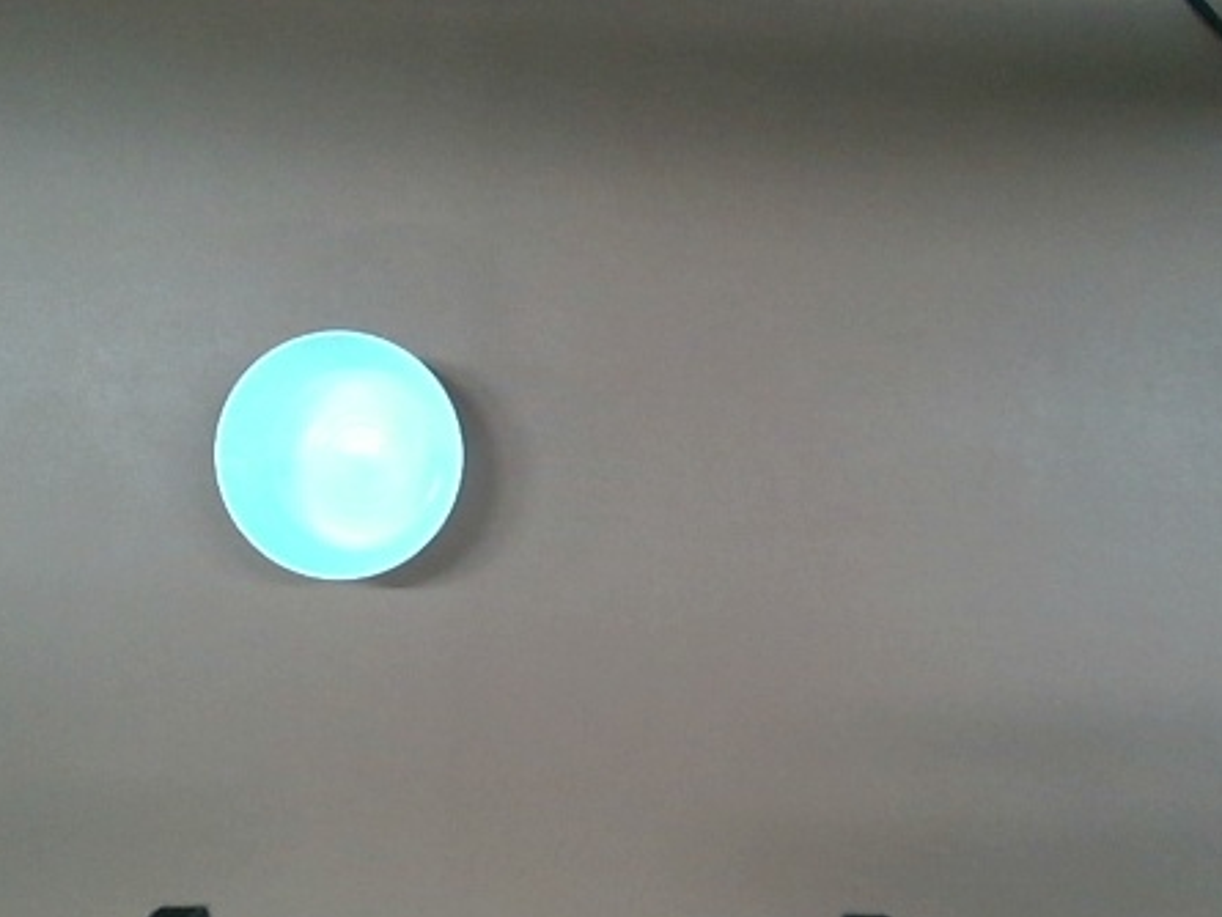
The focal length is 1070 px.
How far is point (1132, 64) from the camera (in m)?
0.545
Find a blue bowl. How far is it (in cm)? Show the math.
Location: (341, 457)
Edges: (215, 455), (465, 455)
Size in pixels = 465 − 215 = 250 px
True size ≈ 12.1 cm
Distance = focal length × true size ÷ size in pixels = 1070 × 12.1 ÷ 250 = 51.8 cm
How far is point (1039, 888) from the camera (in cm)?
56.0
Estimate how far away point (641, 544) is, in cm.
55.6
